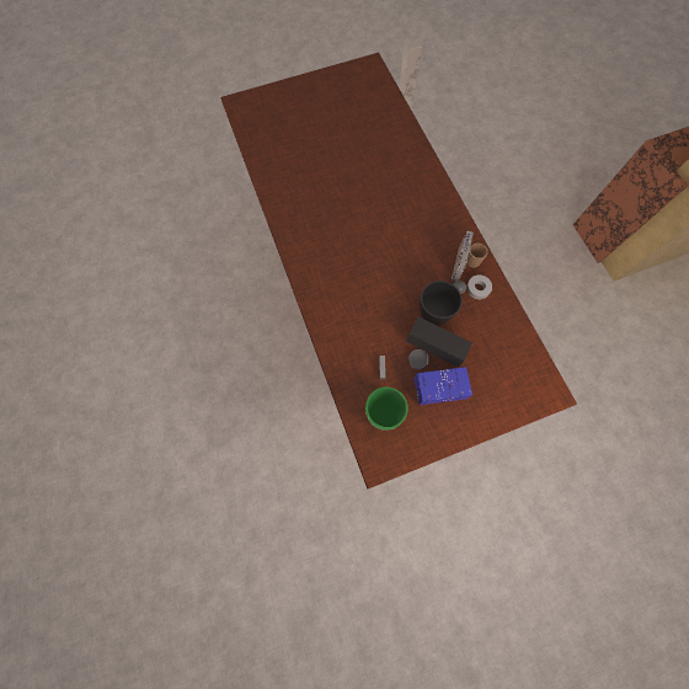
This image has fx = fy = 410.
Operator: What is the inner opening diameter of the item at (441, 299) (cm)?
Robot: 10.6 cm
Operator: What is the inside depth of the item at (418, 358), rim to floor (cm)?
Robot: 1.0 cm
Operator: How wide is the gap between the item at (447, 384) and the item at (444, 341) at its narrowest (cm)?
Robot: 1.5 cm
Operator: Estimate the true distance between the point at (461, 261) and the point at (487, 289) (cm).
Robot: 12.5 cm
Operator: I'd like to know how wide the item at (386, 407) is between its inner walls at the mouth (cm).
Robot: 9.6 cm
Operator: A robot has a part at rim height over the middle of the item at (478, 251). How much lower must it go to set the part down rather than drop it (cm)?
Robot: 5.2 cm
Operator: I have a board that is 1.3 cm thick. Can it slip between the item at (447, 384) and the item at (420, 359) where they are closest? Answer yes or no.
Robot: yes
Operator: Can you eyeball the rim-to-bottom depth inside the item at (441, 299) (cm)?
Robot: 6.0 cm
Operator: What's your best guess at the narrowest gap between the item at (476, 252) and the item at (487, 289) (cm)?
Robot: 3.4 cm
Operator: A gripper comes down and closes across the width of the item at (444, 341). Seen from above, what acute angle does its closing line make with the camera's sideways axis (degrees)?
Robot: 60 degrees
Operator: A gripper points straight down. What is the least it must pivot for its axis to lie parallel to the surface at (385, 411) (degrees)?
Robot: 90 degrees
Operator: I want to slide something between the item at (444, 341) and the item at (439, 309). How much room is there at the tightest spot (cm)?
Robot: 1.8 cm
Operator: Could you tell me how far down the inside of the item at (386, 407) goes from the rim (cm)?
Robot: 8.0 cm
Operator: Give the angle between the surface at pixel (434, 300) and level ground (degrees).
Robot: 1 degree
